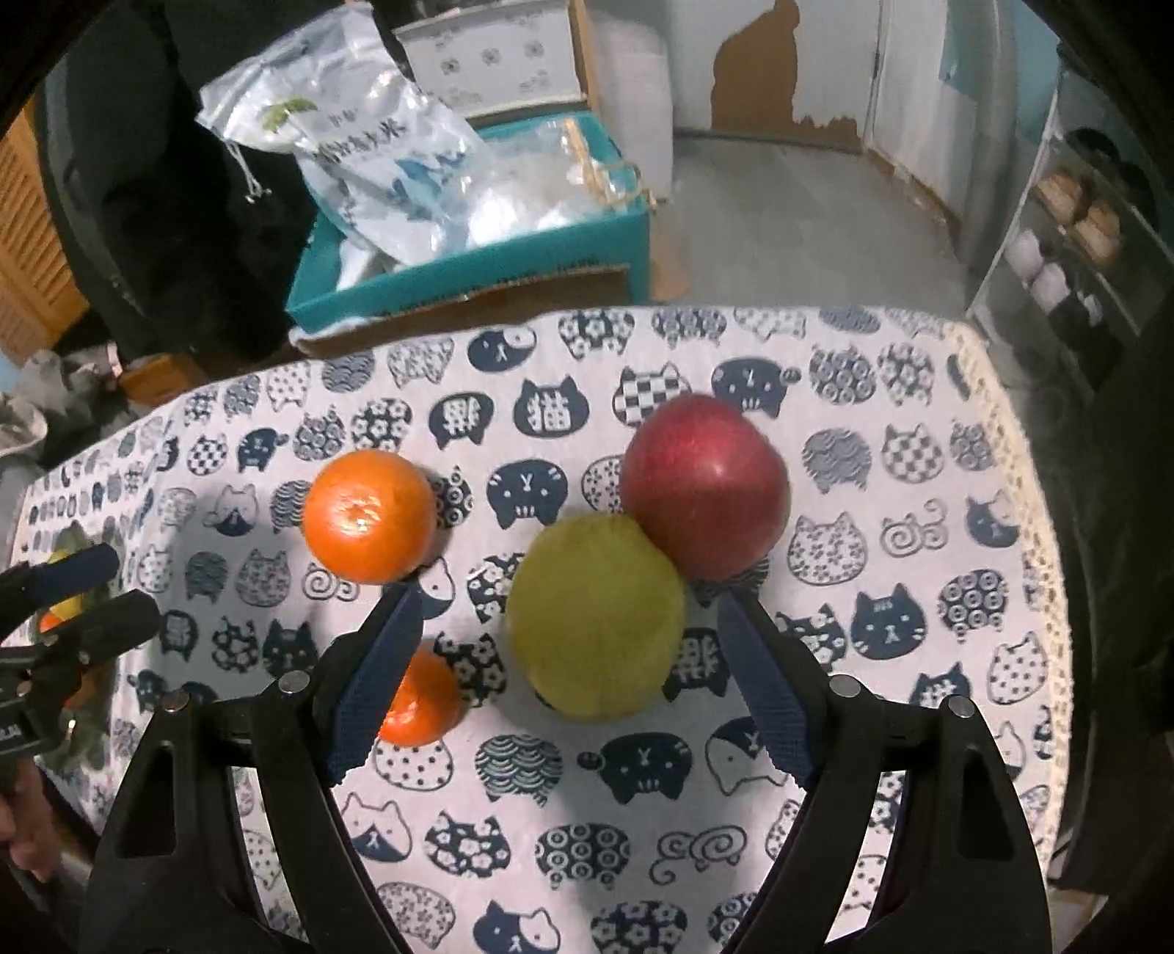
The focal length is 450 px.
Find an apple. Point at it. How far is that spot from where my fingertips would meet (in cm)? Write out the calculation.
Where the fingertips would meet: at (571, 599), depth ≈ 12.9 cm
Apple: at (703, 481), depth ≈ 15.0 cm
Forward = object depth - fingertip depth = 15.0 - 12.9 = 2.1 cm
Right of the fingertips ≈ 4.5 cm
Down from the fingertips ≈ -3.4 cm
Total distance = √(forward² + right² + down²) = √(2.1² + 4.5² + (-3.4)²) = 6.0 cm
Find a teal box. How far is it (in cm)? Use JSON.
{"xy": [613, 240], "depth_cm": 35.4}
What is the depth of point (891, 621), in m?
0.165
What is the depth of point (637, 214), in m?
0.335
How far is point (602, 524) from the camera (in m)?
0.160
